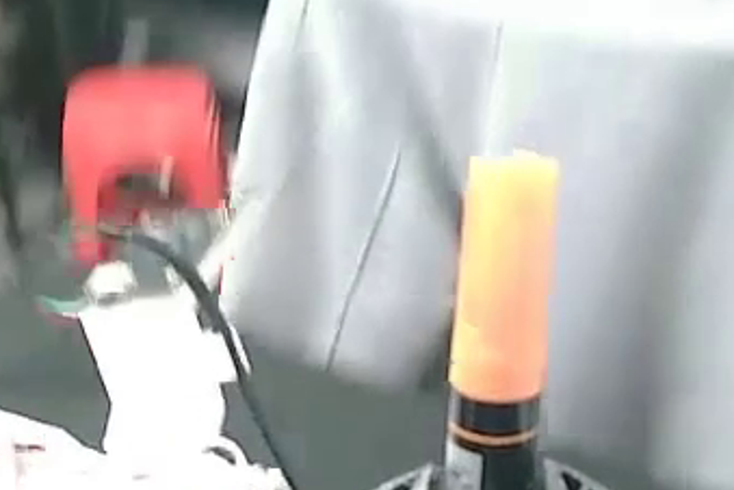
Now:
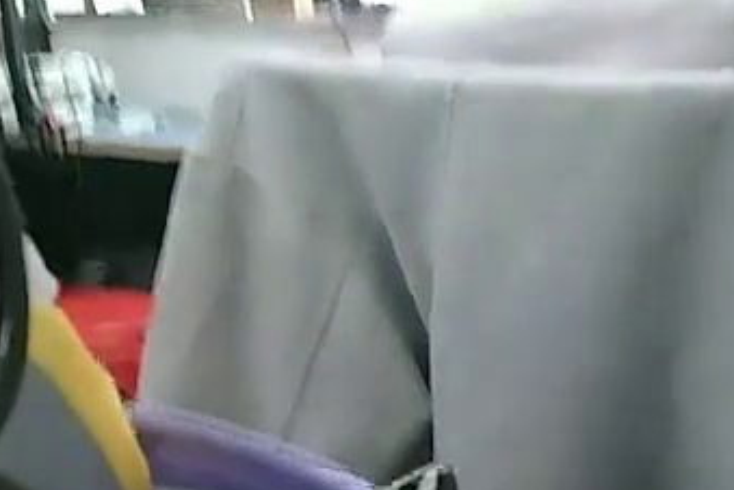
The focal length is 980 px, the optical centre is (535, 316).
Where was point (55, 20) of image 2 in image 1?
out of view
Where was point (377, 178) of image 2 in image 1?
[431, 83]
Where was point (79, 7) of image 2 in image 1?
out of view
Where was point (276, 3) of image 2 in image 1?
out of view
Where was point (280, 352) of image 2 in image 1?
[347, 226]
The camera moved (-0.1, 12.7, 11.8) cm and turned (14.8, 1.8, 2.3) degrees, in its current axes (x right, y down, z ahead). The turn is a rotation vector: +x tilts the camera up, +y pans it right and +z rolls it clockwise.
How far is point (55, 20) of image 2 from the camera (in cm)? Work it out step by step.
In image 1: out of view, so can't triangulate
Depth by eye ≈ 253.5 cm
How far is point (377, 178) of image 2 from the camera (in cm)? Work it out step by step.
In image 1: (431, 83)
Lens distortion: small
With the camera's turn undone = (431, 83) rotated by (-14.8, -1.8, -2.3) degrees = (399, 345)
Disparity in y = 345 - 178 = 167 px
Pixels from centre = 345 - 316 = 29 px
Depth = (focal length * move down - pixels from centre * move ahead) / disparity = (980 * 12.7 - 29 * 11.8) / 167 = (12446 - 342.2) / 167 = 12103.8 / 167 = 72.5 cm
